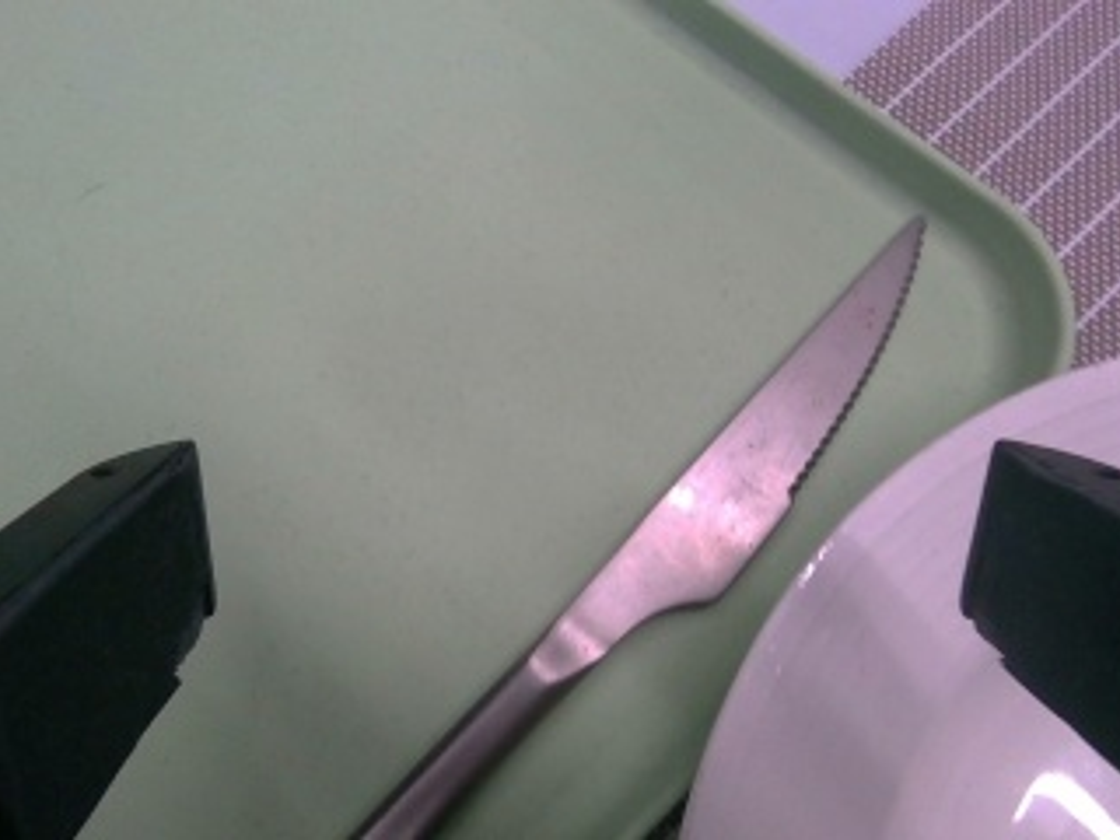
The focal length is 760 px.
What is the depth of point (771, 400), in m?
0.161
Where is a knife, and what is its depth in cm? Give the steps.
Location: (677, 565)
Edge pixels: (637, 525), (718, 598)
Size in the image = √((718 − 637)² + (598 − 525)²) = 109 px
Physical size ≈ 2.1 cm
Depth = focal length × physical size ÷ size in the image = 760 × 2.1 ÷ 109 = 14.6 cm
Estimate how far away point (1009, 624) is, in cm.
8.5
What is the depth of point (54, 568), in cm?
6.2
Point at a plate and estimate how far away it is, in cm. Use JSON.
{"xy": [883, 740], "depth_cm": 11.9}
